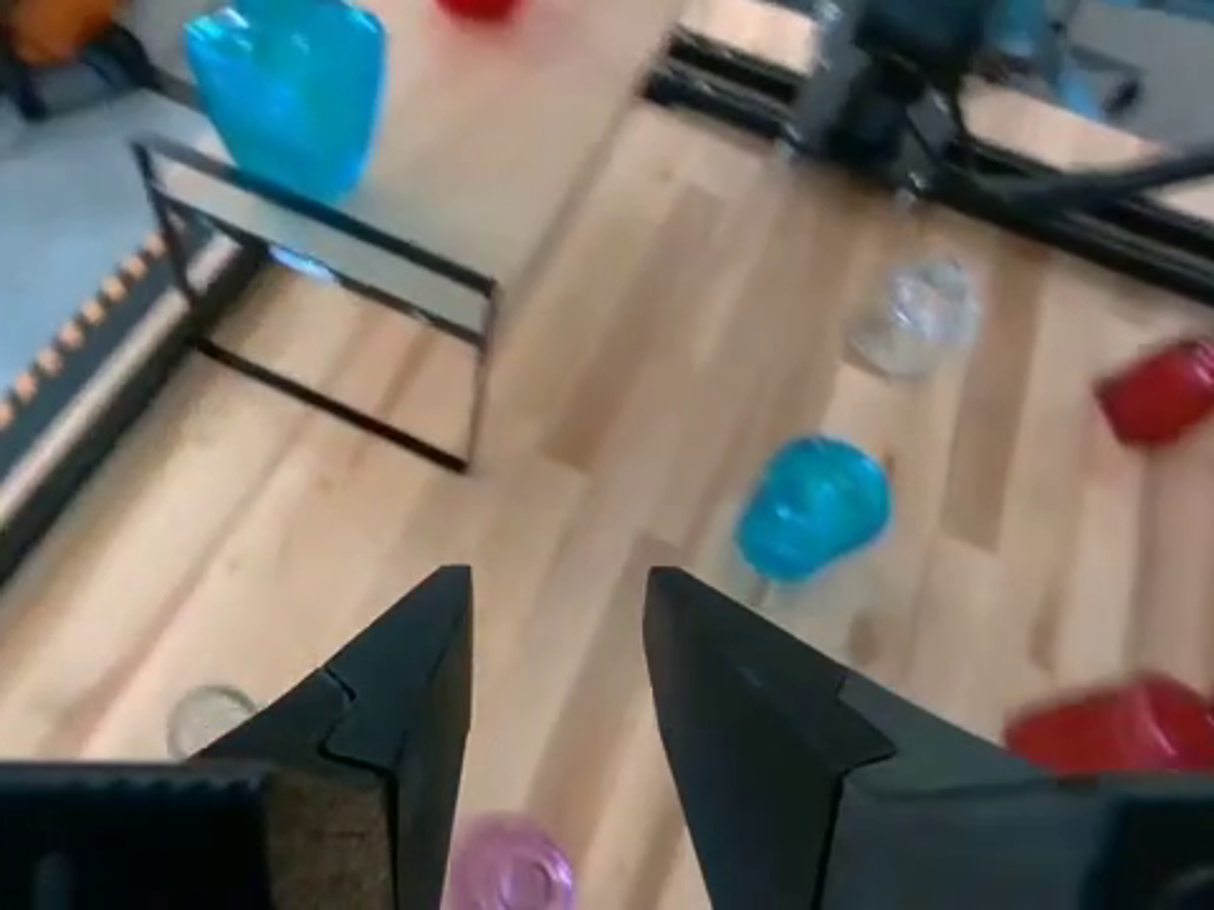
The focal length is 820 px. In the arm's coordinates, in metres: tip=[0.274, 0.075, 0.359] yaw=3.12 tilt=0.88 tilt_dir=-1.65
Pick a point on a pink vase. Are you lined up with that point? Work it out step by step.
Pink vase: at (514, 870)
Spot straight below the gripper: (472, 854)
Offset right in the picture ≈ 0.021 m
Offset up in the picture ≈ -0.009 m
Picture right, in the arm's axes = (cos(yaw), sin(yaw)) = (cos(3.12), sin(3.12)) = (-1.000, 0.022)
Picture up, in the arm's axes = (-sin(yaw), cos(yaw)) = (-0.022, -1.000)
Move = offset right · picture right + offset up · picture up = 0.021 · (-1.000, 0.022) + (-0.009) · (-0.022, -1.000) = (-0.021, 0.009) m
New position = tip + move = (0.274, 0.075) + (-0.021, 0.009) = (0.253, 0.084) m
Length of the move = √((-0.021)² + 0.009²) = 0.023 m
Lined up (within 0.02 m)? 0.023 ≥ 0.02, so no
